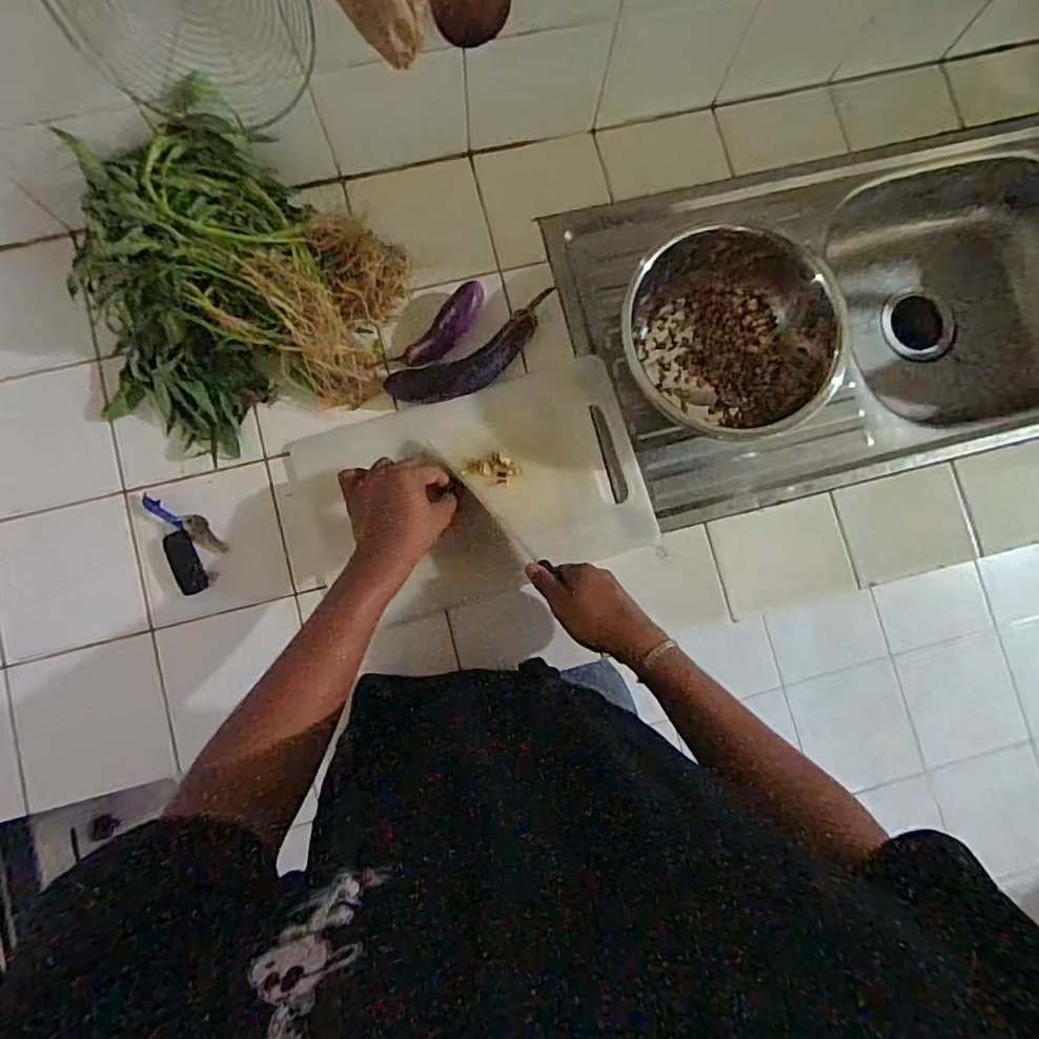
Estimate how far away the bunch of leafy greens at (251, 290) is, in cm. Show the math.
Edges: (198, 73), (198, 454)
True size ≈ 39.6 cm
Size in pixels = 454 - 73 = 381 px
Focal length ≈ 590 px
Depth = focal length * true size / size in pixels = 590 * 39.6 / 381 = 61.3 cm
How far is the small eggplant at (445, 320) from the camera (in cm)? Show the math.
Edges: (478, 280), (395, 366)
True size ≈ 13.3 cm
Size in pixels = sqrt((478 - 395)^2 + (366 - 280)^2) = 120 px
Depth = focal length * true size / size in pixels = 590 * 13.3 / 120 = 65.4 cm
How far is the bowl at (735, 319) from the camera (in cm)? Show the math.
Edges: (621, 331), (847, 331)
True size ≈ 25.2 cm
Size in pixels = 847 - 621 = 226 px
Depth = focal length * true size / size in pixels = 590 * 25.2 / 226 = 65.8 cm
